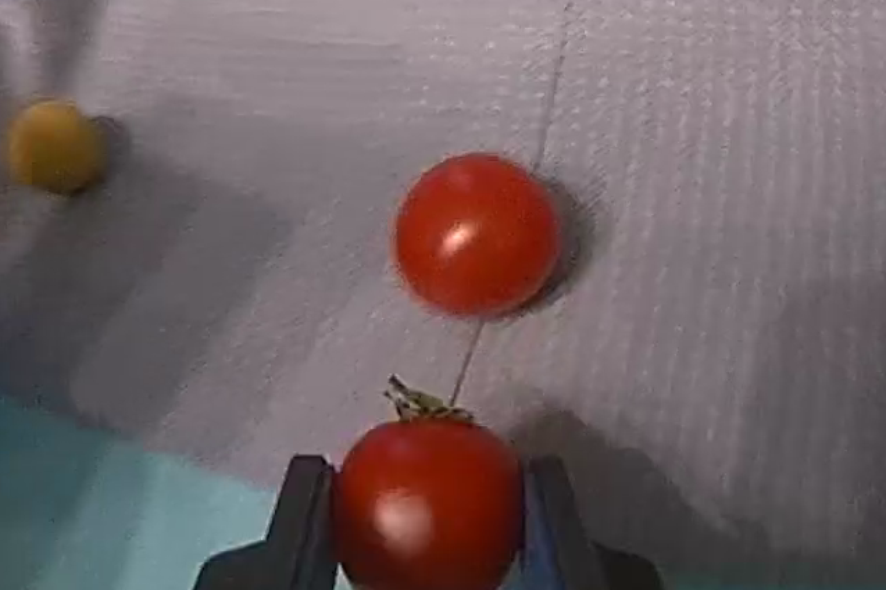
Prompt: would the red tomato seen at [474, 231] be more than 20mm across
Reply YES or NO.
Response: YES

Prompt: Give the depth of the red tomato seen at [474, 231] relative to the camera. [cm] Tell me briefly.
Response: The distance from the camera to the red tomato seen at [474, 231] is 15.3cm.

